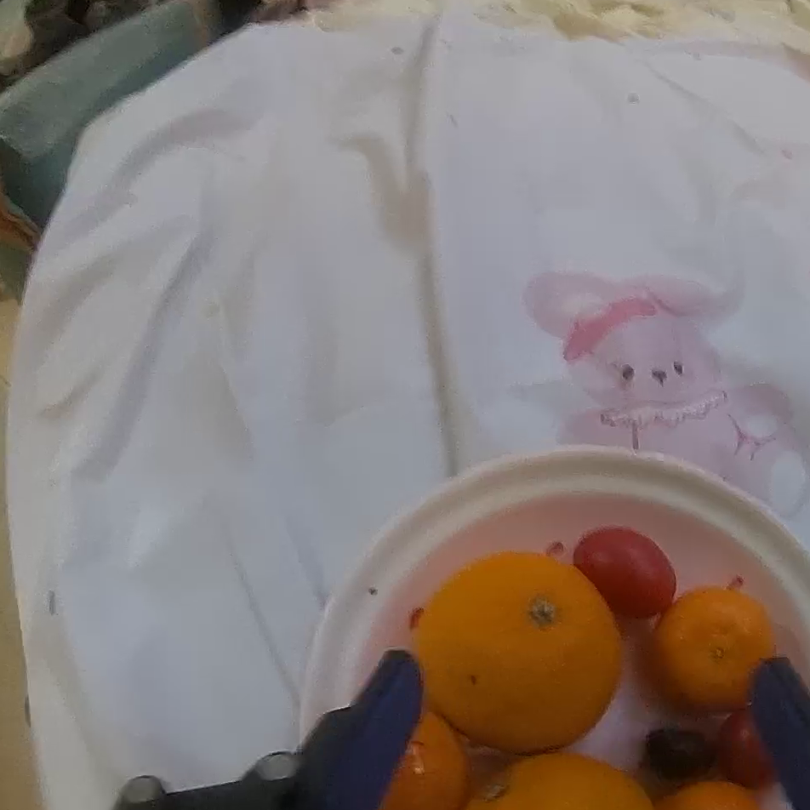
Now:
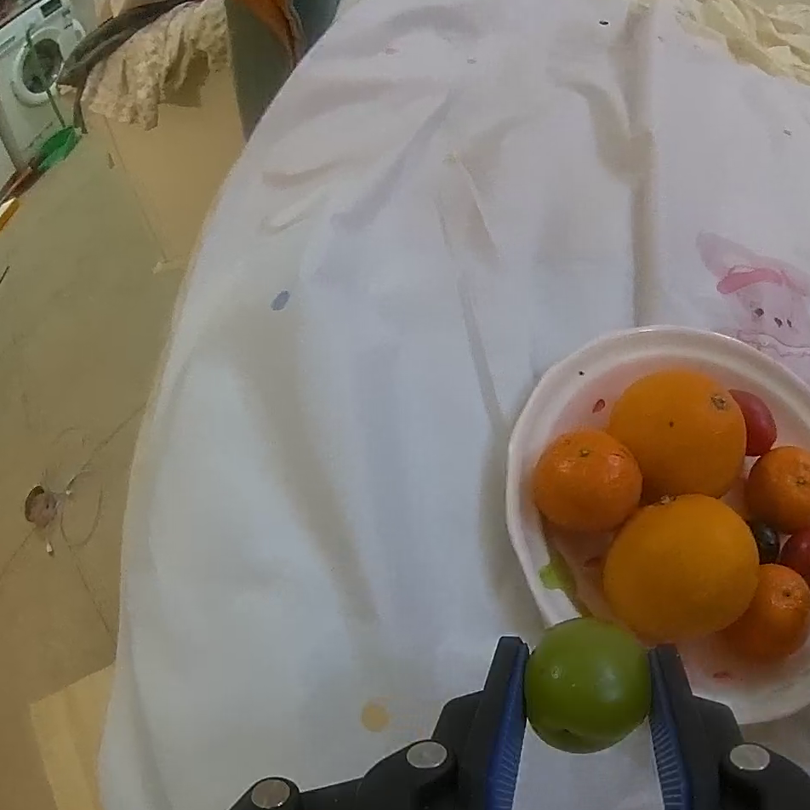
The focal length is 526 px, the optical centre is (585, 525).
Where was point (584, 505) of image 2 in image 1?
out of view
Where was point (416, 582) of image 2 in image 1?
out of view
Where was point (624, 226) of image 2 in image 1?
[413, 322]
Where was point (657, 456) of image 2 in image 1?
[473, 720]
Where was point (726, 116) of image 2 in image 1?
[550, 109]
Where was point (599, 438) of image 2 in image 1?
hidden
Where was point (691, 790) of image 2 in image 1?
on the gripper
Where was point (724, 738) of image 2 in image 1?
on the gripper
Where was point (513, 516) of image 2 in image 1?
out of view
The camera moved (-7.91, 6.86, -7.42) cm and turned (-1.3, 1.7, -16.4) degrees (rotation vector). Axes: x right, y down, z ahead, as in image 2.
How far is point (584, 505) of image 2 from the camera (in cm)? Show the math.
In image 1: out of view, so can't triangulate
Depth by eye ≈ 20.0 cm
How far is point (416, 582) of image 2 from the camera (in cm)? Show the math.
In image 1: out of view, so can't triangulate
Depth by eye ≈ 19.2 cm
